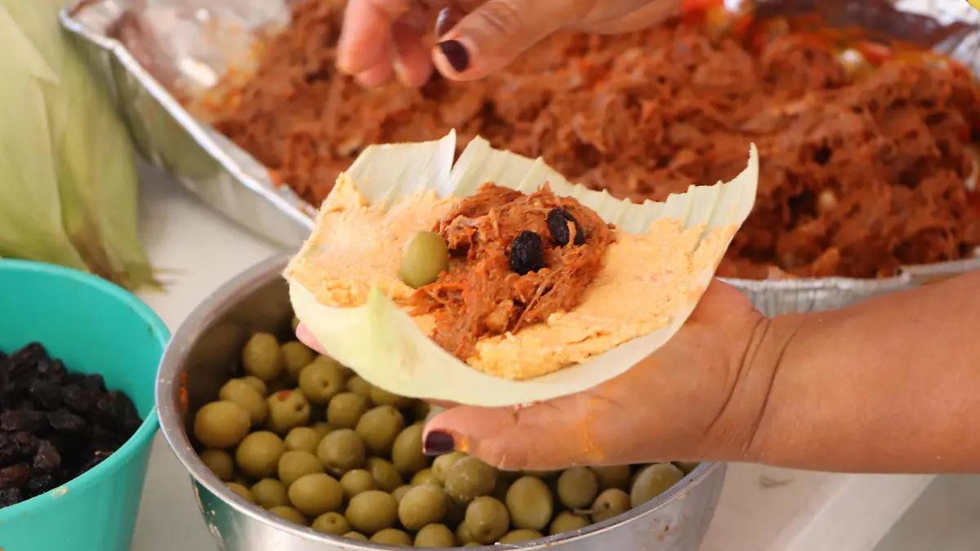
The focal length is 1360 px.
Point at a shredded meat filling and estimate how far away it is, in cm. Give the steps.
Location: (493, 273)
Endpoints: (416, 313), (593, 211)
Apparent size = sqrt((593 - 416)^2 + (313 - 211)^2) = 204 px
Physical size ≈ 7.9 cm
Distance = focal length * physical size / apparent size = 1360 * 7.9 / 204 = 52.7 cm
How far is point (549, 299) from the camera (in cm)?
52.1
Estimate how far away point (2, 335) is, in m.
0.663
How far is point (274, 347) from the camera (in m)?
0.652
